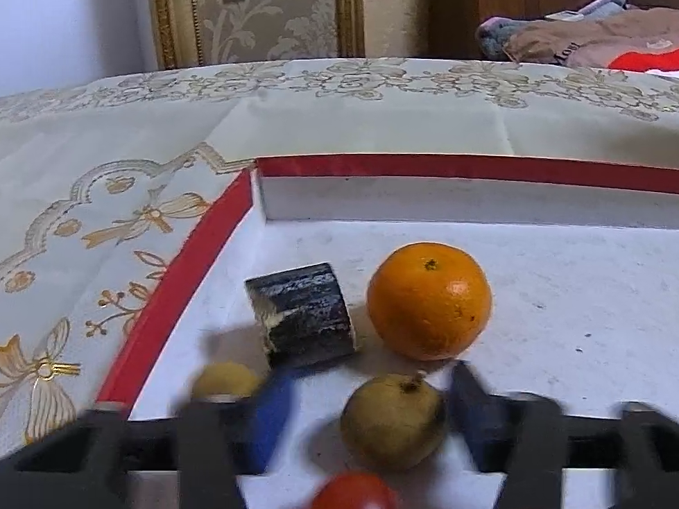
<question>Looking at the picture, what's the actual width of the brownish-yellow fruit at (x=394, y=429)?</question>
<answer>2.9 centimeters</answer>
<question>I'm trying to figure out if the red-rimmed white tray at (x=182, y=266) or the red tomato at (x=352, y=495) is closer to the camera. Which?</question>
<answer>The red tomato</answer>
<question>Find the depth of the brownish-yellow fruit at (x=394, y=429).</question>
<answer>13.5 centimeters</answer>
